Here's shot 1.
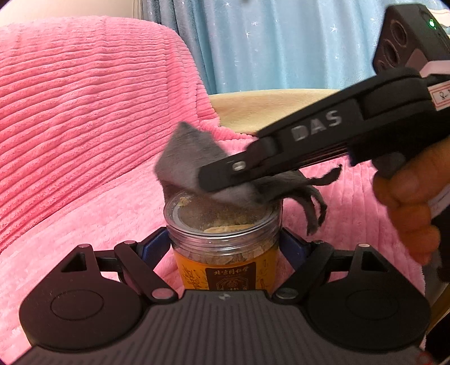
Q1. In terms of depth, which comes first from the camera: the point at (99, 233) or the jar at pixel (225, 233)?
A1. jar at pixel (225, 233)

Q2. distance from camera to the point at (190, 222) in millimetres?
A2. 125

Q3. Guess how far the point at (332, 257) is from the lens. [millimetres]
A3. 90

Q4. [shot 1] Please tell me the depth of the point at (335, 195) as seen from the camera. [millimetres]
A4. 323

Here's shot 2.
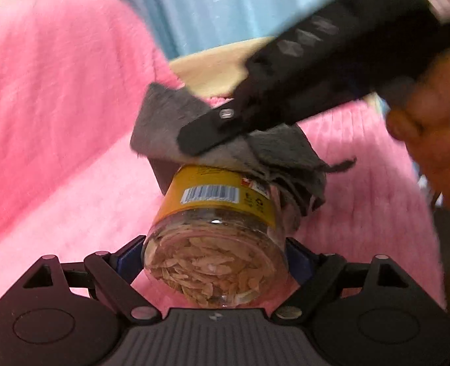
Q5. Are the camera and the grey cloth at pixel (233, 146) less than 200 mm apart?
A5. yes

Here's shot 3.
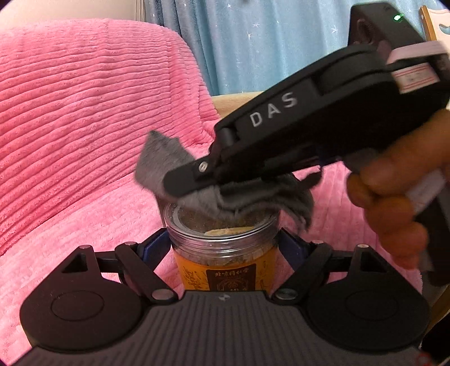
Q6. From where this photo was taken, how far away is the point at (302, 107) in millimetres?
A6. 71

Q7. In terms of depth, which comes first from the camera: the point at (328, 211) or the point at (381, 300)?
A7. point at (381, 300)

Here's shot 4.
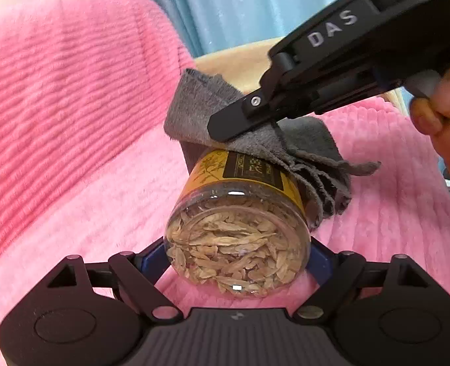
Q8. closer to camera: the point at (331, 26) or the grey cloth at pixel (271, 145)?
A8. point at (331, 26)

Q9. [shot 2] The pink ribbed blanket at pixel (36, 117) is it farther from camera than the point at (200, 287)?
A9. yes

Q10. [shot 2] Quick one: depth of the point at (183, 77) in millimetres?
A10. 612

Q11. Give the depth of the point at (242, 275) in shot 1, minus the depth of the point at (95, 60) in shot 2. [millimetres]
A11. -349

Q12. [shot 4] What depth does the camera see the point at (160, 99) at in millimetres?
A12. 591

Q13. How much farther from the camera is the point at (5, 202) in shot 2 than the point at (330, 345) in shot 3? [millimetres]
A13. 264

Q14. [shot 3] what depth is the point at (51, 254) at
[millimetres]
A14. 242

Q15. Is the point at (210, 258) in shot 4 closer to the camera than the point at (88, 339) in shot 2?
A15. no

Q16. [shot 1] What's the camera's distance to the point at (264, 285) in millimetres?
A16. 135

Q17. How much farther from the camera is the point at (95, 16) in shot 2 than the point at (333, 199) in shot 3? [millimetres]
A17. 128

